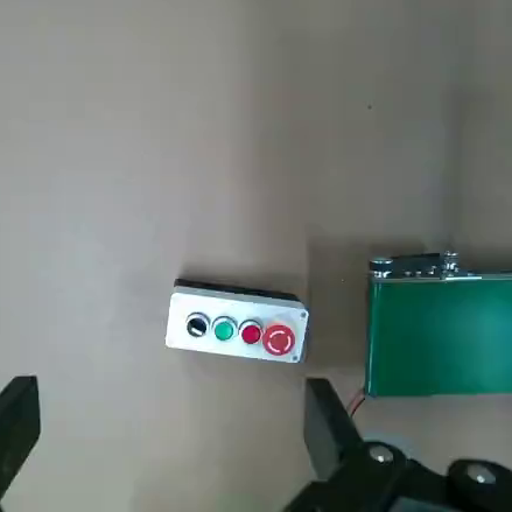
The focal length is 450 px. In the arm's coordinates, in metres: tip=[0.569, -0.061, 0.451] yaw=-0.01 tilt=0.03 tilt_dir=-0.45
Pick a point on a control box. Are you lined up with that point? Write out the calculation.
Control box: at (214, 318)
Going straight down, the gripper lands at: (188, 229)
Error right in the picture ≈ 0.031 m
Error up in the picture ≈ -0.103 m
Picture right, in the arm's axes = (cos(yaw), sin(yaw)) = (cos(-0.01), sin(-0.01)) = (1.000, -0.010)
Picture up, in the arm's axes = (-sin(yaw), cos(yaw)) = (0.010, 1.000)
Move = error right × picture right + error up × picture up = 0.031 × (1.000, -0.010) + (-0.103) × (0.010, 1.000) = (0.030, -0.103) m
Target = tip + move = (0.569, -0.061) + (0.030, -0.103) = (0.599, -0.164) m
Distance to move = √(0.030² + (-0.103)²) = 0.107 m
Lined up (within 0.02 m)? 0.107 ≥ 0.02, so no
